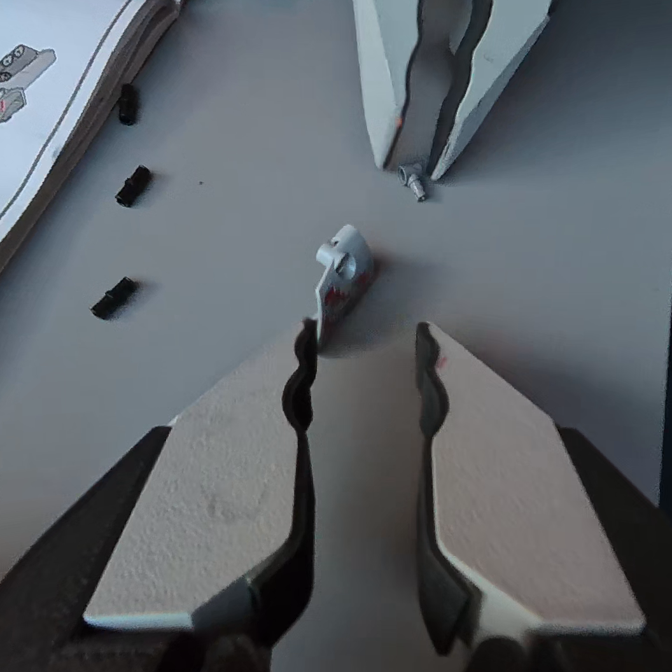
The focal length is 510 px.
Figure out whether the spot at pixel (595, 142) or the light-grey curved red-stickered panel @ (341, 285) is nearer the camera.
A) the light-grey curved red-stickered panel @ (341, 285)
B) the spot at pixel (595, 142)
A
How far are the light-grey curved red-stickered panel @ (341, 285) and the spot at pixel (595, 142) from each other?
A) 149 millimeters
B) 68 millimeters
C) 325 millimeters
A
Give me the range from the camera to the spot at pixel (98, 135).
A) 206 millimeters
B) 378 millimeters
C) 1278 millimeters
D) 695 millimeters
A
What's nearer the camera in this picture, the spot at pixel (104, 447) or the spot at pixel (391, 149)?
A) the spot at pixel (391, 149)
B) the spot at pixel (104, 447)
B
